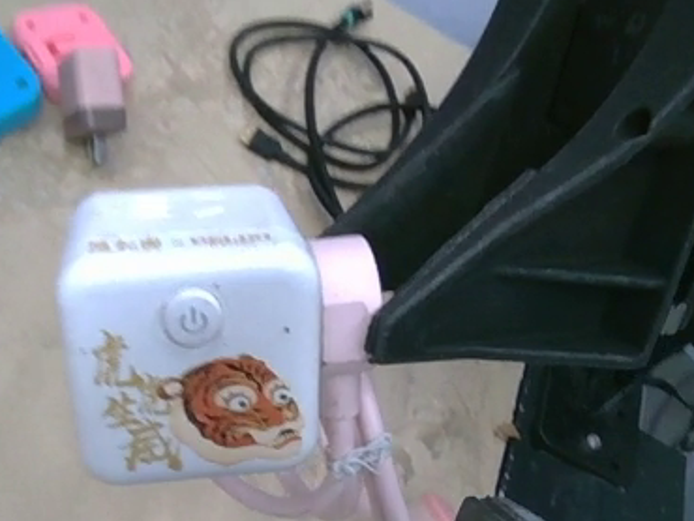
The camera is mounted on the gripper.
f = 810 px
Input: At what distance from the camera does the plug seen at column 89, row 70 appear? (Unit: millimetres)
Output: Roughly 434 millimetres.
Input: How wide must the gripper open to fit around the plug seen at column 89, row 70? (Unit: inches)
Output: Roughly 1.3 inches.
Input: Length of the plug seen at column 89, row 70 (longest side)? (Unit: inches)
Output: Roughly 2.5 inches.
